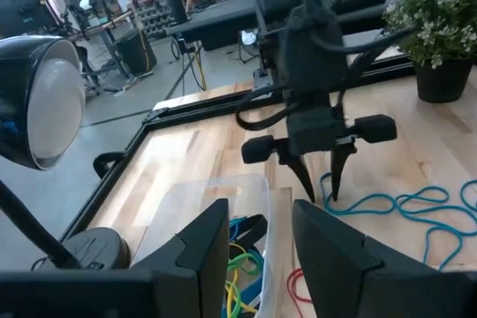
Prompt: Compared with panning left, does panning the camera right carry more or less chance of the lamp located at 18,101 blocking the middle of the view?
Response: less

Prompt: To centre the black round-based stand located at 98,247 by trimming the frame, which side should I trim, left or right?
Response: right

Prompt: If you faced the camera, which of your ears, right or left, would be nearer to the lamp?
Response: right

